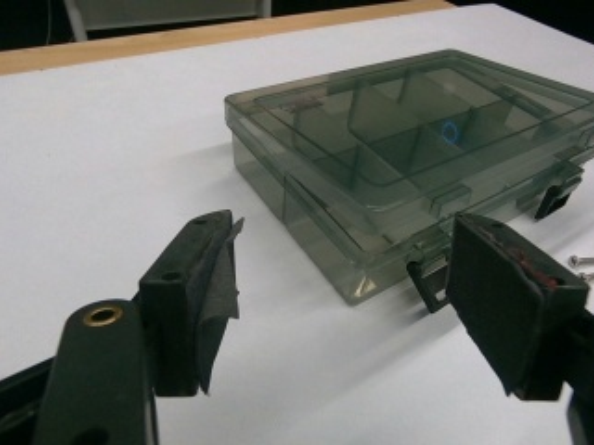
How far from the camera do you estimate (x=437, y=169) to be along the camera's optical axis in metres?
0.180

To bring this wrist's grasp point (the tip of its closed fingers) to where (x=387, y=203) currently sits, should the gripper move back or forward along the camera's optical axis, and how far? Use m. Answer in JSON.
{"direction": "forward", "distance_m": 0.047}

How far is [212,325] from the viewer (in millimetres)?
84

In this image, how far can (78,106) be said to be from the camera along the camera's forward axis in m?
0.300

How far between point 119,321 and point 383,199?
0.387 ft

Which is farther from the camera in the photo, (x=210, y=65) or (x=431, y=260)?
(x=210, y=65)

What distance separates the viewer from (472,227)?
0.089m

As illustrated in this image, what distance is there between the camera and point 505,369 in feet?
0.253

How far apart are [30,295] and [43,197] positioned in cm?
7.0

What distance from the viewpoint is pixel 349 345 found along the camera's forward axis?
18.1 cm

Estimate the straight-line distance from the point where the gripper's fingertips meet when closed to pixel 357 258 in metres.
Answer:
0.057

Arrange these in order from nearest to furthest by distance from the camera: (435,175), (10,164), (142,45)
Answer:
1. (435,175)
2. (10,164)
3. (142,45)

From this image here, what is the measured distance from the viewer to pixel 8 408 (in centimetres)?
6.1

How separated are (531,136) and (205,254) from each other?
0.648 ft

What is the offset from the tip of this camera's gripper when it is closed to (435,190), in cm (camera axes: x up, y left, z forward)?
(2.1, -4.7, 5.7)

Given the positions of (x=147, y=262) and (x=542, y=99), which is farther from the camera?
(x=542, y=99)

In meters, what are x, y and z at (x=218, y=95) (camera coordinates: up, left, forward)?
(0.103, 0.064, 0.328)

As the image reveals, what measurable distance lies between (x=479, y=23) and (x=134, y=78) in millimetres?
445

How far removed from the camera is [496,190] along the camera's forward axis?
0.661ft

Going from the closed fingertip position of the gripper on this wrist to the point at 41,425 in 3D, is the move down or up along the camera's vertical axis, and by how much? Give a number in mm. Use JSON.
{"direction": "down", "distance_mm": 16}

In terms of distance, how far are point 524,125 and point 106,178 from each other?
11.09 inches

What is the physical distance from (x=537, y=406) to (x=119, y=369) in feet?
0.581

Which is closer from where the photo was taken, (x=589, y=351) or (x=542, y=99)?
(x=589, y=351)

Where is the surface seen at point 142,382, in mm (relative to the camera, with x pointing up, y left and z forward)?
(-21, 21, 53)

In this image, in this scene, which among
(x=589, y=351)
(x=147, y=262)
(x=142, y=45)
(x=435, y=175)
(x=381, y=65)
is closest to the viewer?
(x=589, y=351)

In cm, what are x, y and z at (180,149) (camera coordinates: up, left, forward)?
(5.0, 7.8, 27.3)

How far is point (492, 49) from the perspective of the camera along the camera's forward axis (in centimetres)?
46.3
